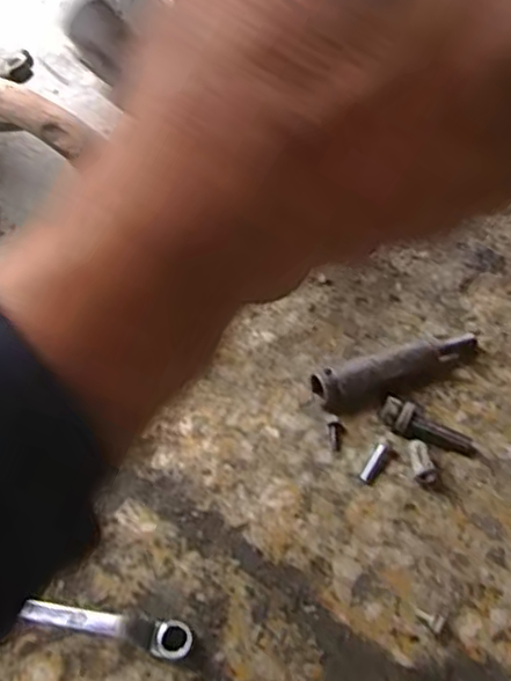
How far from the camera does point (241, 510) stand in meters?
0.40

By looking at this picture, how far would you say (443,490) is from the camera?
41.7cm

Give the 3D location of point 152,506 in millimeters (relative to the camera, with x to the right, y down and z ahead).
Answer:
(-57, 92, 399)

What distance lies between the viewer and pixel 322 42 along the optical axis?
0.12m

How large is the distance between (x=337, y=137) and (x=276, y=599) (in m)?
0.30

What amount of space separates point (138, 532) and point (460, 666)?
0.17 metres

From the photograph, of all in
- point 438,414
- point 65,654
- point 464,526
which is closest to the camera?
point 65,654

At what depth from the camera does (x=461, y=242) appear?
1.847 ft

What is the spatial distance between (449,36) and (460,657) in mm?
319

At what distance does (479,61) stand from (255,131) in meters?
0.04

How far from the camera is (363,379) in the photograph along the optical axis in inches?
17.43

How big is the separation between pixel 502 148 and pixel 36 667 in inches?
12.50

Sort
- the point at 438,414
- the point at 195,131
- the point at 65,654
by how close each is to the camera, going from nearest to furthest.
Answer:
1. the point at 195,131
2. the point at 65,654
3. the point at 438,414

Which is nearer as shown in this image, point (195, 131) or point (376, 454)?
point (195, 131)

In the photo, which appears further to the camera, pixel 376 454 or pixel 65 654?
pixel 376 454

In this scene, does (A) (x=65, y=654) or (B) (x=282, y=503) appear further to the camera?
(B) (x=282, y=503)

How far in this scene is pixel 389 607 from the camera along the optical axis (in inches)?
14.59

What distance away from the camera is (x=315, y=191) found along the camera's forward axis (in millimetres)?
128

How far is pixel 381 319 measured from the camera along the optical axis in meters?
0.50

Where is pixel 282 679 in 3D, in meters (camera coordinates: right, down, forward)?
(0.012, 0.159, 0.345)

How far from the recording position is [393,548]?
0.39 metres

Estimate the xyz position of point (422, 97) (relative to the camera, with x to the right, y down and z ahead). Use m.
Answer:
(0.028, -0.042, 0.124)

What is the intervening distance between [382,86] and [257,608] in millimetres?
302
